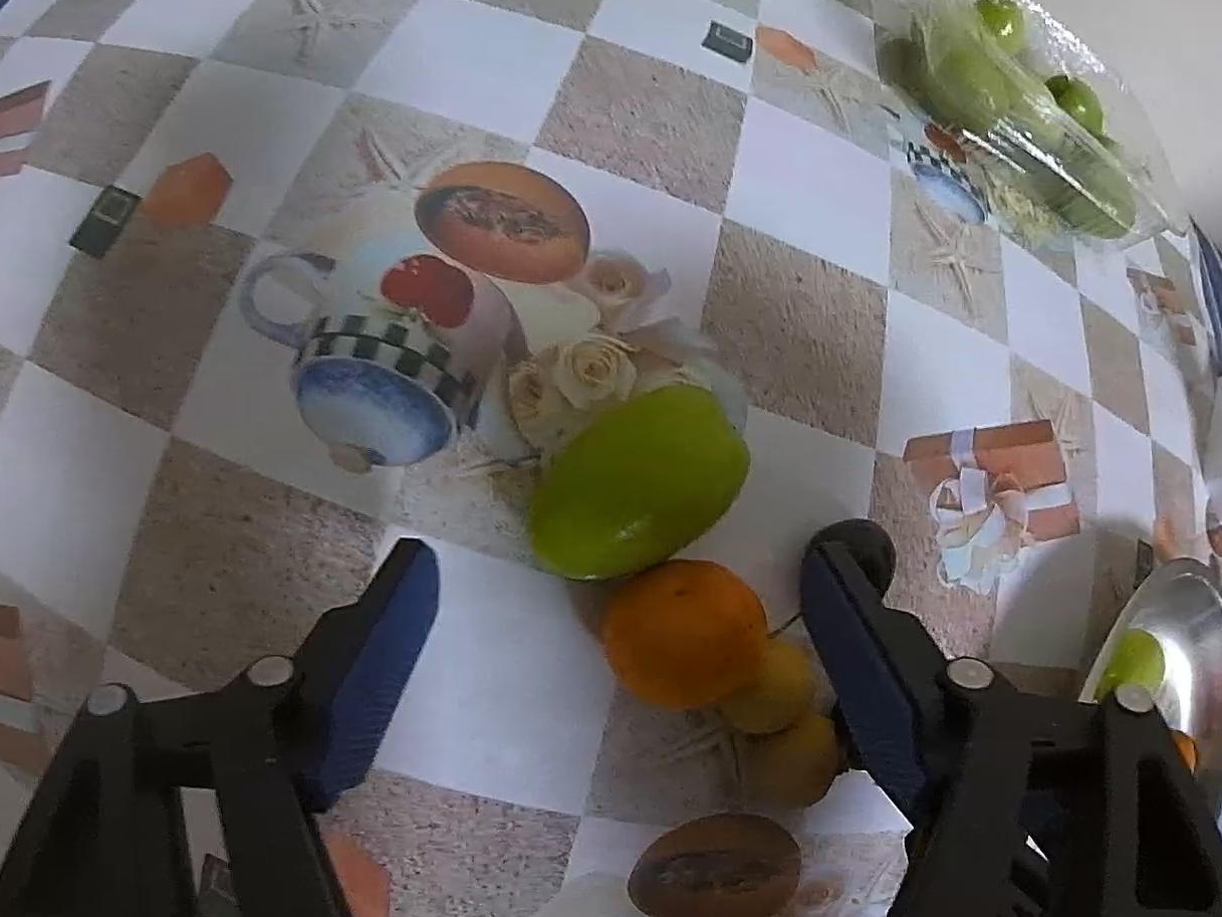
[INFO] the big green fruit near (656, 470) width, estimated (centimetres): 3.4
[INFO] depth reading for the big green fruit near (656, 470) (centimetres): 13.1
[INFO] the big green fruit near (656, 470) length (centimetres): 5.3
